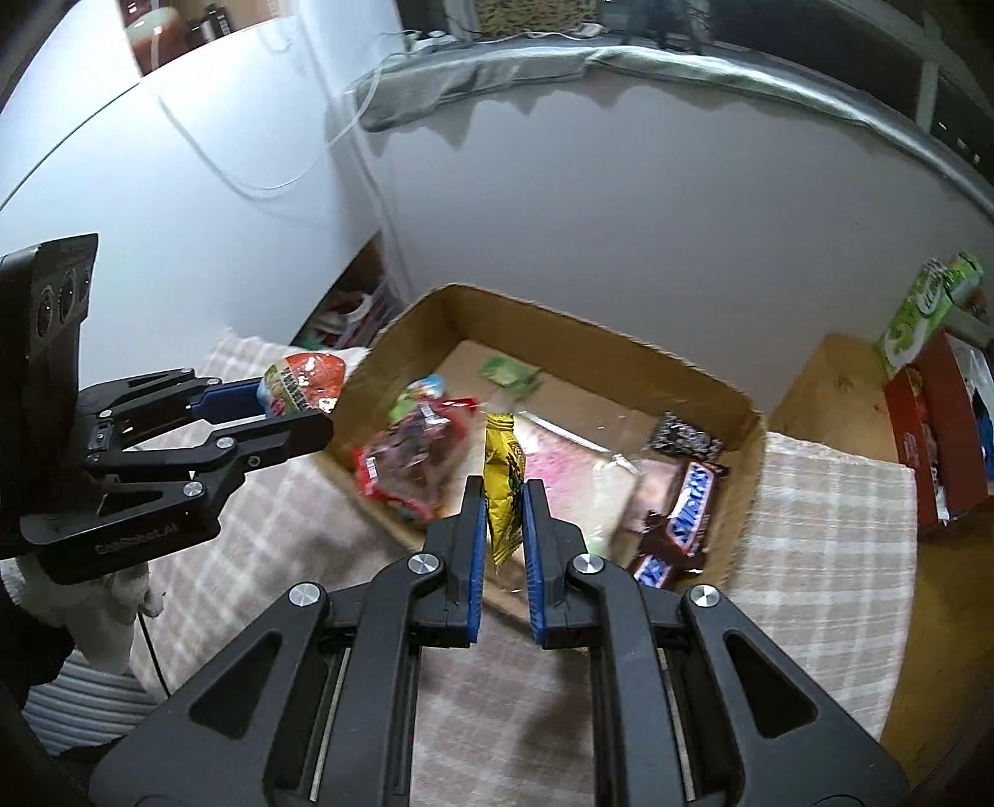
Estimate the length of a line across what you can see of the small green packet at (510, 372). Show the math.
True size ≈ 4.6 cm
Edges: (489, 359), (536, 389)
Apparent size = √((536 - 489)² + (389 - 359)²) = 56 px
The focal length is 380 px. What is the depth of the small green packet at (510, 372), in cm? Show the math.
Distance from the camera = focal length × true size / apparent size = 380 × 4.6 / 56 = 31.2 cm
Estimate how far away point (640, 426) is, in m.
0.259
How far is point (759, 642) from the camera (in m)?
0.048
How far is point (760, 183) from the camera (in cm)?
40.8
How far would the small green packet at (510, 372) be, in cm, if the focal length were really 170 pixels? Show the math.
Distance from the camera = focal length × true size / apparent size = 170 × 4.6 / 56 = 14.0 cm
